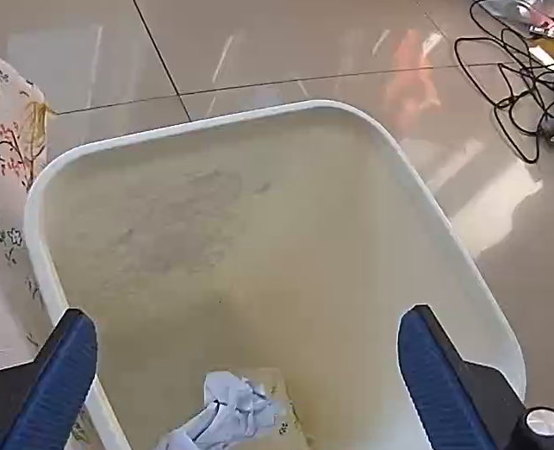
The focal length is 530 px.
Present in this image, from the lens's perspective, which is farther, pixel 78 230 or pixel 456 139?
pixel 456 139

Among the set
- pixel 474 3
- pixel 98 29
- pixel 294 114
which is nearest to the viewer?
pixel 294 114

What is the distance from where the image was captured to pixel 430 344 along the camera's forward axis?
98mm

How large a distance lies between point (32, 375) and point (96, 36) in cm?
62.9

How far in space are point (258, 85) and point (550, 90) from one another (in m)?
0.704

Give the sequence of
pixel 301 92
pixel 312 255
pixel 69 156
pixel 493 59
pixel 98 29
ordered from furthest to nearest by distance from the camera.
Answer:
pixel 493 59, pixel 301 92, pixel 98 29, pixel 312 255, pixel 69 156

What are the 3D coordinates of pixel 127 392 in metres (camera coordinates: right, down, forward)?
(-0.120, 0.139, 0.408)

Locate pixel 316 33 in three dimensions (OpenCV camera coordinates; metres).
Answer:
(0.064, -0.297, 0.790)

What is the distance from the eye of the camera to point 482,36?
100.5 cm

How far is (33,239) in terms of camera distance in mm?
204

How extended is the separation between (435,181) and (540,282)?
0.718 feet

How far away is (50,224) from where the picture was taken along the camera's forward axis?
0.757 feet

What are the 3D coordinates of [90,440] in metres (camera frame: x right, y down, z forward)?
(-0.070, 0.083, 0.182)

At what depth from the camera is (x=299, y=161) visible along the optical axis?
1.111 ft

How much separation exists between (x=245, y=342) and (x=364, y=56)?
20.98 inches

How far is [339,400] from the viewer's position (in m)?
0.421

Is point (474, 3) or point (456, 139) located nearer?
point (456, 139)

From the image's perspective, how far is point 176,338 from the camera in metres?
0.446

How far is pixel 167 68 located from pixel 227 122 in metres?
0.406

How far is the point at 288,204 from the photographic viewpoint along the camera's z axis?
37.4 cm

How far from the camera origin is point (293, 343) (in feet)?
1.460

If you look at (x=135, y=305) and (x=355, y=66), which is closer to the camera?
(x=135, y=305)

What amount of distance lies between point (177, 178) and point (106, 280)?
0.108 metres
